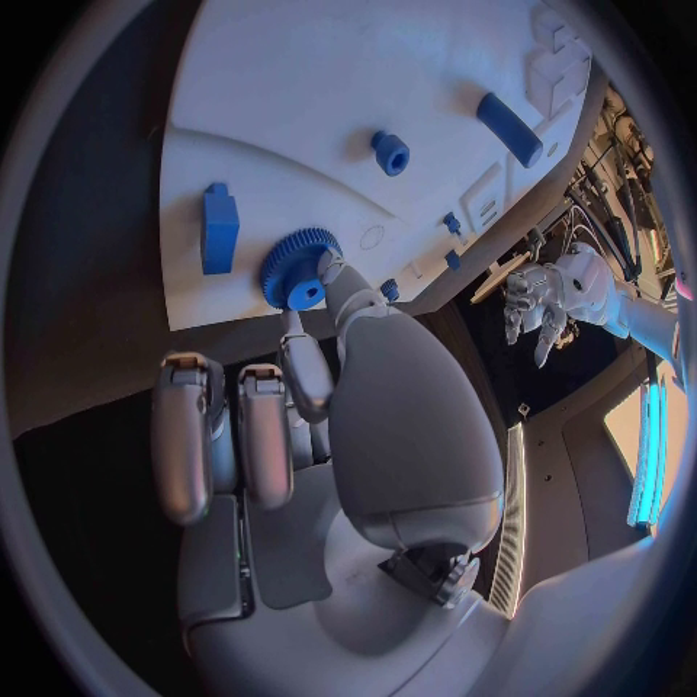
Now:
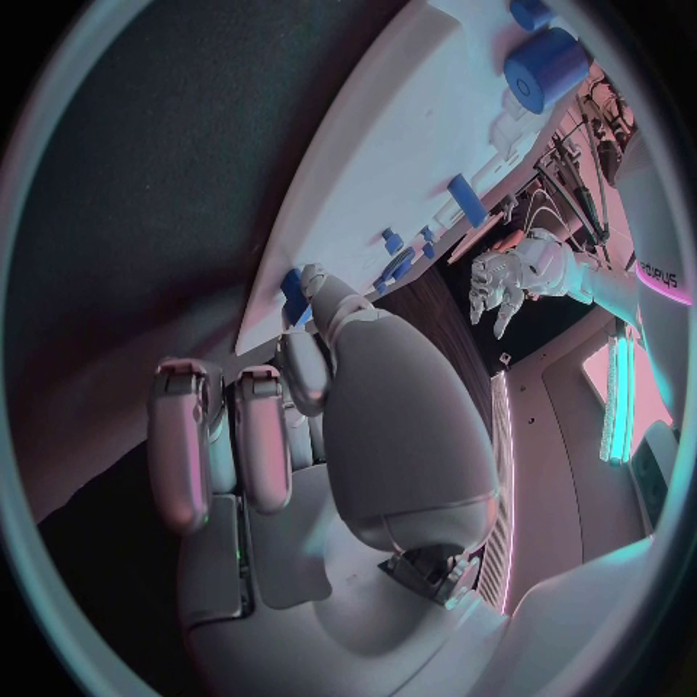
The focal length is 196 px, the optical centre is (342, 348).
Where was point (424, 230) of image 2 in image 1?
[449, 217]
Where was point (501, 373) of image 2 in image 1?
[519, 425]
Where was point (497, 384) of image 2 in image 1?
[514, 436]
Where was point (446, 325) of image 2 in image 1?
[465, 369]
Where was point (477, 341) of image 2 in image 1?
[495, 392]
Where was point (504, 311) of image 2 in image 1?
[546, 333]
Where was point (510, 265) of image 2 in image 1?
[551, 280]
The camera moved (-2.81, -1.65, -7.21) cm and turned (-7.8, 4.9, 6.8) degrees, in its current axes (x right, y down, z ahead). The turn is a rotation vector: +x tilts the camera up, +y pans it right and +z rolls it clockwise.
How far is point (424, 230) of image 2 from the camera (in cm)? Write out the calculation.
In image 1: (449, 217)
Lens distortion: too large to triangulate
Estimated depth ~ 23.0 cm
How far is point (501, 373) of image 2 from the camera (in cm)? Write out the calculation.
In image 1: (519, 425)
Lens distortion: too large to triangulate
Estimated depth ~ 243.7 cm
